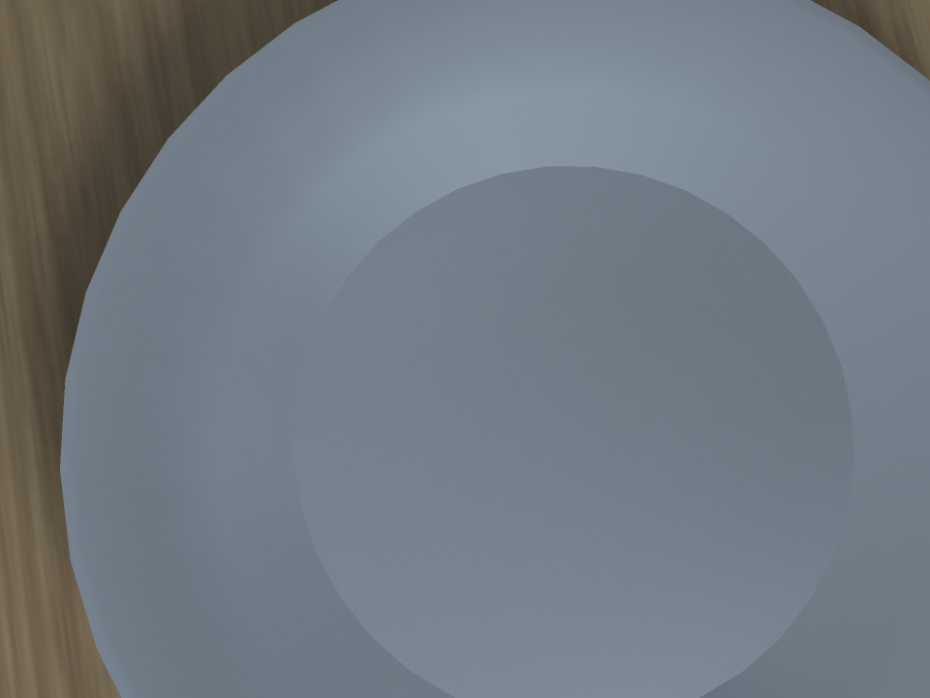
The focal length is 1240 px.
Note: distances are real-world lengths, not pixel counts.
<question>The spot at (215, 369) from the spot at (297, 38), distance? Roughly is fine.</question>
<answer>About 81 mm</answer>
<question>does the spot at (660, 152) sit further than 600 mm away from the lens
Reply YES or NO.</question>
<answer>NO</answer>
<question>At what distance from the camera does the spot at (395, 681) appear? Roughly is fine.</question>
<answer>About 287 mm</answer>
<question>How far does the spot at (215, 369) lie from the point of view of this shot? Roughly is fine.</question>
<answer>About 293 mm</answer>
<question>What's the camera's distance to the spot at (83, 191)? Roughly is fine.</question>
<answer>About 312 mm</answer>
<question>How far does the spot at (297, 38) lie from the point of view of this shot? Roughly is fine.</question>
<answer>About 295 mm</answer>
